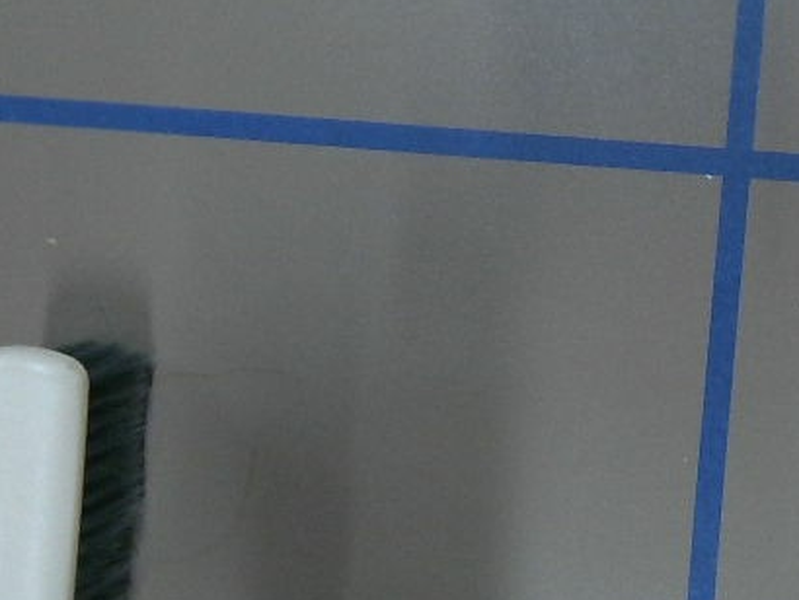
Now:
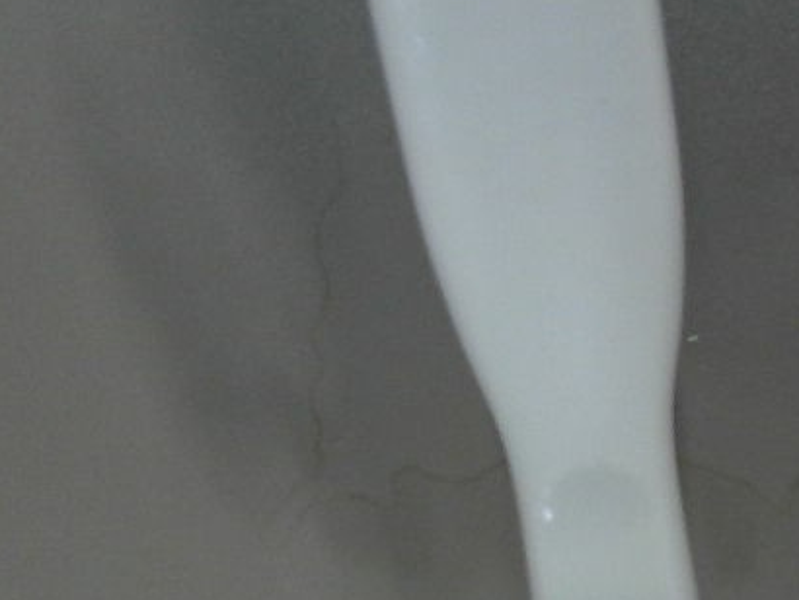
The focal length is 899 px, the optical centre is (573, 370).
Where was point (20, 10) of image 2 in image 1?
out of view
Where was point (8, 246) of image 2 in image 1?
out of view
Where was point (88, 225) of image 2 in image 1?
out of view
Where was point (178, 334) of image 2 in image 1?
out of view
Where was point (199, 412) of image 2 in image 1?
out of view
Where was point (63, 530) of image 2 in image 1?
out of view
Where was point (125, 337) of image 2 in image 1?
out of view
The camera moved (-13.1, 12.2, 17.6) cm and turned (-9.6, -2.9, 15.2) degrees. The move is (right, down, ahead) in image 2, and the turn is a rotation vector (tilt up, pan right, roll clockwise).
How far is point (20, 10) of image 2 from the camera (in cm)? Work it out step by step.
Match in image 1: out of view, so can't triangulate
Estimated depth ≈ 17.4 cm
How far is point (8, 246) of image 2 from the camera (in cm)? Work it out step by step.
Match in image 1: out of view, so can't triangulate
Estimated depth ≈ 18.3 cm
